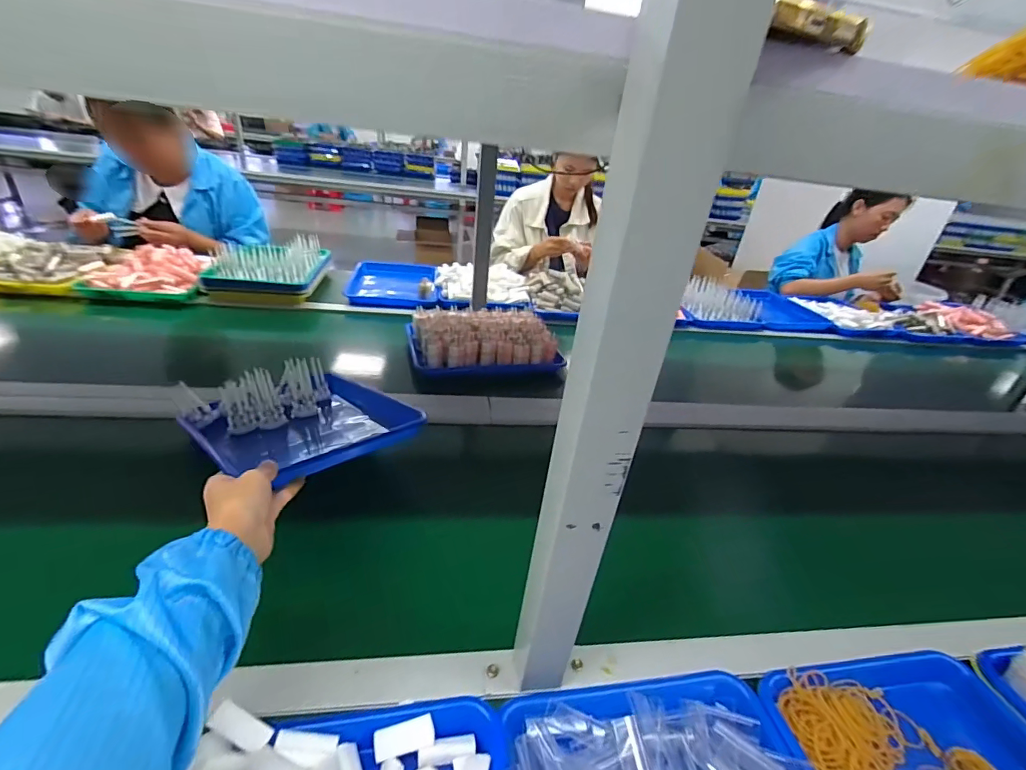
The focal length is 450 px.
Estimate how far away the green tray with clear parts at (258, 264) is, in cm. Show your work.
Edges: (207, 268), (326, 267)
Physical span ≈ 30.9 cm
Span in pixels = sqrt((326 - 207)^2 + (268 - 267)^2) = 119 px
Distance from the camera = focal length * physical span / span in pixels = 450 * 30.9 / 119 = 116.8 cm
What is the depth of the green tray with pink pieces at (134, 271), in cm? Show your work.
Edges: (76, 283), (199, 289)
Physical span ≈ 30.2 cm
Span in pixels = sqrt((199 - 76)^2 + (289 - 283)^2) = 123 px
Distance from the camera = focal length * physical span / span in pixels = 450 * 30.2 / 123 = 110.5 cm
